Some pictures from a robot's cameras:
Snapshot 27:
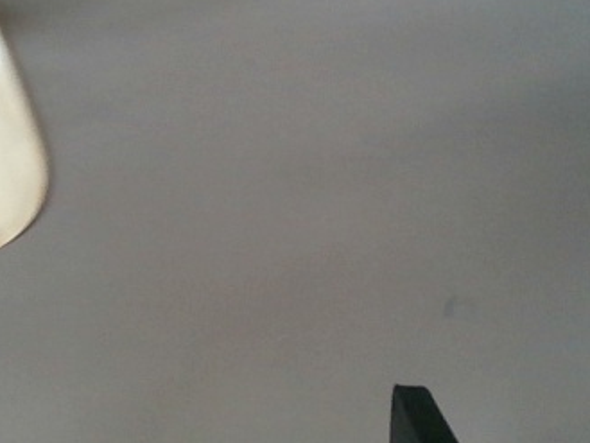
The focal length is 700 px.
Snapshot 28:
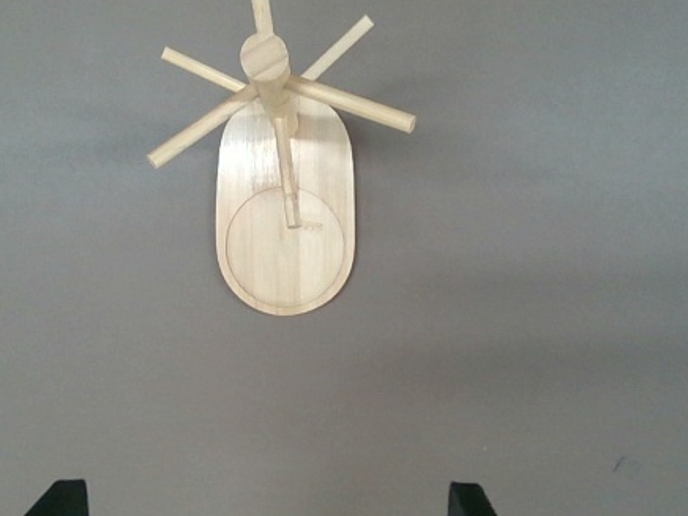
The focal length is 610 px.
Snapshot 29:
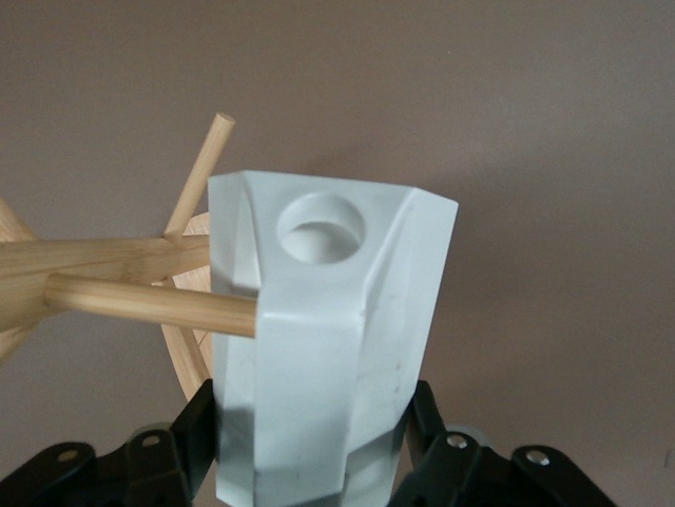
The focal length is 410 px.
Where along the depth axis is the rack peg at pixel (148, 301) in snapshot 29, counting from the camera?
Approx. 0.105 m

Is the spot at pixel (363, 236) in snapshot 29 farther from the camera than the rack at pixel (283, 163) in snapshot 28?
No

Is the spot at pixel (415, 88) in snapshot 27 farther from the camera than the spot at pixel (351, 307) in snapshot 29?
Yes

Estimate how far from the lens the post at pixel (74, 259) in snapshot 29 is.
Approx. 0.129 m

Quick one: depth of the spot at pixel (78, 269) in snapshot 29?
Approx. 0.129 m

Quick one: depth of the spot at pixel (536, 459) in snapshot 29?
Approx. 0.102 m

